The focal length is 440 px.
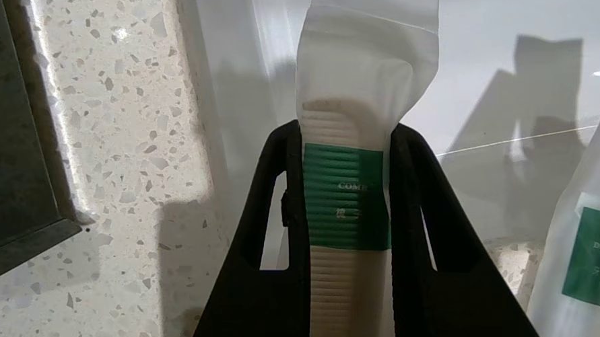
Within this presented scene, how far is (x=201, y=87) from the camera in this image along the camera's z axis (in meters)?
0.148

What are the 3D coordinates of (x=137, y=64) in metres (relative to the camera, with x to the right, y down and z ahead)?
(-0.055, -0.035, 0.146)

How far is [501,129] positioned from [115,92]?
0.761 feet

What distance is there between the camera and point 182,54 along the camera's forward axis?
146 mm

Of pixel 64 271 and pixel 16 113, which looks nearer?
pixel 16 113

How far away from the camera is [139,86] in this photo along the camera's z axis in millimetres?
147

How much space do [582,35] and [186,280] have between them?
0.916ft

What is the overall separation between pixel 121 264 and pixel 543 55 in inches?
10.65

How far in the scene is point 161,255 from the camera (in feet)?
0.494

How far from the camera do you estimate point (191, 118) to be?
147 mm

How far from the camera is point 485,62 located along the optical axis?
275 millimetres

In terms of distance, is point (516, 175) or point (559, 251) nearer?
point (559, 251)

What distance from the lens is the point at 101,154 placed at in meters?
0.149

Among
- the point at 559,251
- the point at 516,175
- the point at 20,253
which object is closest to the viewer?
the point at 20,253

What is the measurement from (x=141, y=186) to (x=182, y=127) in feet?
0.081

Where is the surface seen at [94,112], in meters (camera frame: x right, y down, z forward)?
(-0.069, -0.019, 0.148)

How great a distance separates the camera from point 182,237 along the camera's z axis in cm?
15.0
